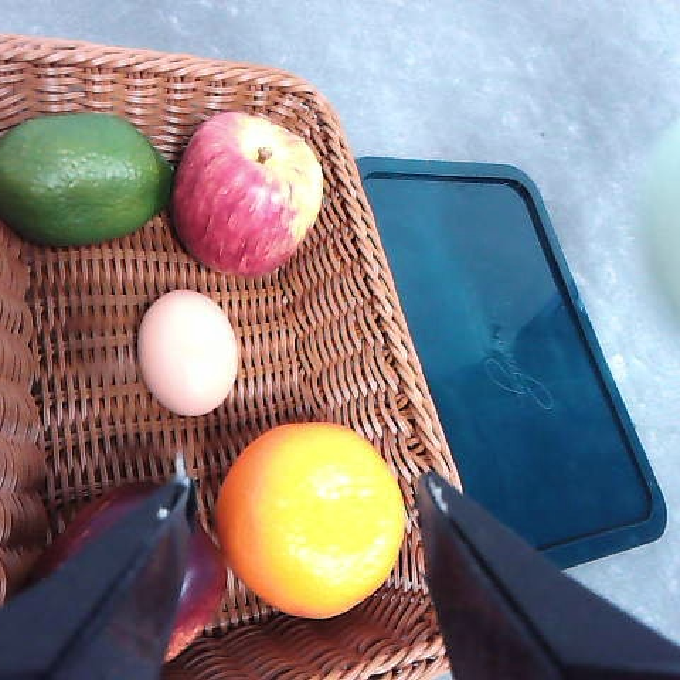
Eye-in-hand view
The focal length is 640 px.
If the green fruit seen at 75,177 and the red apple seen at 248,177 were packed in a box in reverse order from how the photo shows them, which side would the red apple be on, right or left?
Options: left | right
left
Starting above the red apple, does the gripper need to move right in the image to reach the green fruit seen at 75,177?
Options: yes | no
no
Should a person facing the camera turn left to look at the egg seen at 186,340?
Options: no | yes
no
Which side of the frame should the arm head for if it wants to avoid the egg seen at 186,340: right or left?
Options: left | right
right
